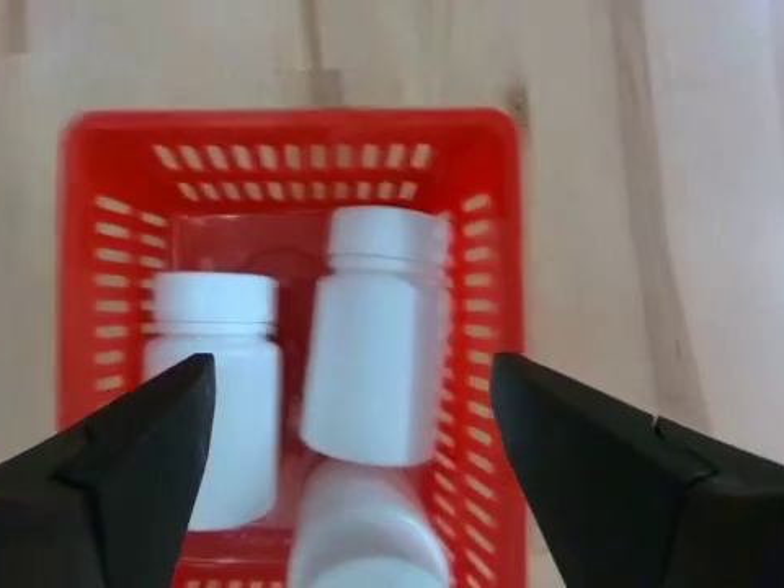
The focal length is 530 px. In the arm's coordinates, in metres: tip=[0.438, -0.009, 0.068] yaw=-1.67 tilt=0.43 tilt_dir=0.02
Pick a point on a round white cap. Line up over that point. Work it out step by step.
Round white cap: pixel (200, 296)
Where the gripper would land: (361, 365)
Offset right in the picture ≈ -0.044 m
Offset up in the picture ≈ 0.019 m
Picture right, in the arm's axes = (cos(yaw), sin(yaw)) = (cos(-1.67), sin(-1.67)) = (-0.099, -0.995)
Picture up, in the arm's axes = (-sin(yaw), cos(yaw)) = (0.995, -0.099)
Move = offset right * picture right + offset up * picture up = -0.044 * (-0.099, -0.995) + 0.019 * (0.995, -0.099) = (0.023, 0.042) m
Target = tip + move = (0.438, -0.009) + (0.023, 0.042) = (0.461, 0.033) m
Distance to move = sqrt(0.023^2 + 0.042^2) = 0.048 m
Lined up to begin with (within 0.02 m)? 0.048 >= 0.02, so no
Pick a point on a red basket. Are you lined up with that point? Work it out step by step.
Red basket: pixel (204, 190)
Where the gripper would land: (361, 365)
Offset right in the picture ≈ -0.048 m
Offset up in the picture ≈ 0.054 m
Picture right, in the arm's axes = (cos(yaw), sin(yaw)) = (cos(-1.67), sin(-1.67)) = (-0.099, -0.995)
Picture up, in the arm's axes = (-sin(yaw), cos(yaw)) = (0.995, -0.099)
Move = offset right * picture right + offset up * picture up = -0.048 * (-0.099, -0.995) + 0.054 * (0.995, -0.099) = (0.058, 0.042) m
Target = tip + move = (0.438, -0.009) + (0.058, 0.042) = (0.496, 0.033) m
Distance to move = sqrt(0.058^2 + 0.042^2) = 0.072 m
Lined up (within 0.02 m)? 0.072 >= 0.02, so no
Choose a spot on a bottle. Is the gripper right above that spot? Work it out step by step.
Bottle: pixel (378, 337)
Where the gripper would land: (361, 365)
Offset right in the picture ≈ 0.005 m
Offset up in the picture ≈ 0.008 m
Picture right, in the arm's axes = (cos(yaw), sin(yaw)) = (cos(-1.67), sin(-1.67)) = (-0.099, -0.995)
Picture up, in the arm's axes = (-sin(yaw), cos(yaw)) = (0.995, -0.099)
Move = offset right * picture right + offset up * picture up = 0.005 * (-0.099, -0.995) + 0.008 * (0.995, -0.099) = (0.007, -0.006) m
Target = tip + move = (0.438, -0.009) + (0.007, -0.006) = (0.445, -0.015) m
Distance to move = sqrt(0.007^2 + (-0.006)^2) = 0.009 m
Lined up (within 0.02 m)? 0.009 < 0.02, so yes
